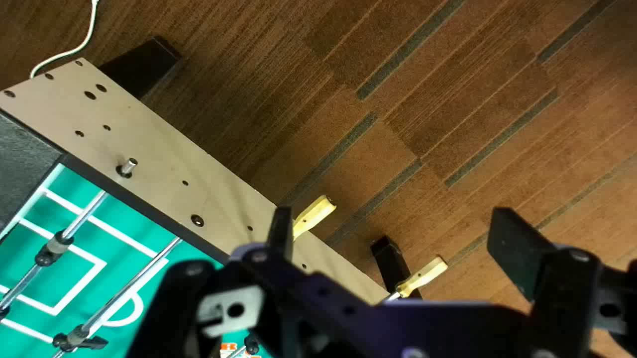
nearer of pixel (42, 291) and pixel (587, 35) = pixel (42, 291)
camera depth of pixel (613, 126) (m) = 1.63
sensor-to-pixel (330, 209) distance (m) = 0.67
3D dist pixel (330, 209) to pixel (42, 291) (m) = 0.59
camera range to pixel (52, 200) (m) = 0.62
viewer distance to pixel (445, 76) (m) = 1.43
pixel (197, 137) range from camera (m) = 1.43
